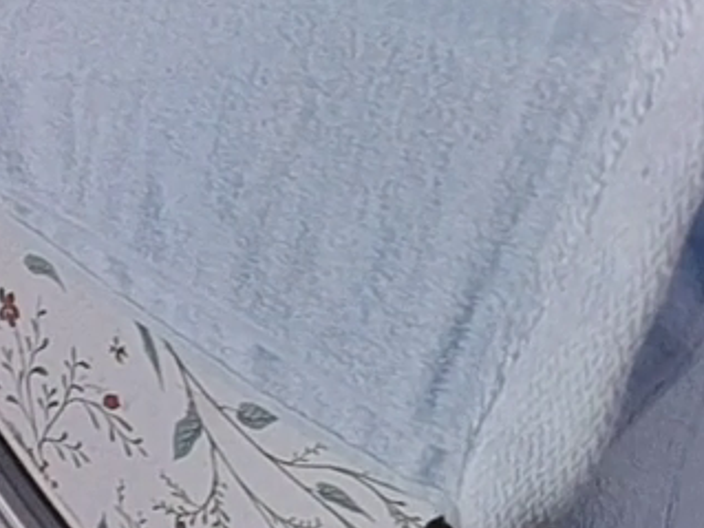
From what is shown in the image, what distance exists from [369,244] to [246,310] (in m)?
0.058

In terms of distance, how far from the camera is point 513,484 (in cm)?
8.3

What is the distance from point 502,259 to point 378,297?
45 mm

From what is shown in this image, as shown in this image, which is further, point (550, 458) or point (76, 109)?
point (76, 109)

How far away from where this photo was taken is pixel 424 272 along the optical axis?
0.786ft

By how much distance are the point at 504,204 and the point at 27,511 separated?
312 mm

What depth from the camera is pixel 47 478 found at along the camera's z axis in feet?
1.165

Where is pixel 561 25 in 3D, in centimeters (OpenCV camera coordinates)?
(6.1, -6.9, 20.6)

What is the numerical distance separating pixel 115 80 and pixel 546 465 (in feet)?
0.863

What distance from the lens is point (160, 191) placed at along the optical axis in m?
0.290

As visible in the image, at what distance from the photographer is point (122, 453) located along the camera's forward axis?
0.322m

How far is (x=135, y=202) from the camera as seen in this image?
29.7cm

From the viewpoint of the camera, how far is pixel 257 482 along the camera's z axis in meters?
0.287

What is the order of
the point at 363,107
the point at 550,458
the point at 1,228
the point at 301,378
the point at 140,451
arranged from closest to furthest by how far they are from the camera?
the point at 550,458
the point at 363,107
the point at 301,378
the point at 140,451
the point at 1,228

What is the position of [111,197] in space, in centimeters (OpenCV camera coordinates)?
(-10.1, -2.5, 30.4)

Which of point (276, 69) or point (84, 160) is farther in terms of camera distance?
point (84, 160)

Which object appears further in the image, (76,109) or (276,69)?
(76,109)

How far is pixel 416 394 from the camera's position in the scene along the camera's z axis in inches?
9.74

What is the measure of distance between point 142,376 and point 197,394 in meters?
0.030

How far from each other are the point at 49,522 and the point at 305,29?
0.945 feet

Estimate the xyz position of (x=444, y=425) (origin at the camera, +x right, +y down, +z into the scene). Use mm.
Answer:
(29, 53, 244)

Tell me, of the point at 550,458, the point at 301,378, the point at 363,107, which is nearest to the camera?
the point at 550,458

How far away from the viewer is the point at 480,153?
22.5cm
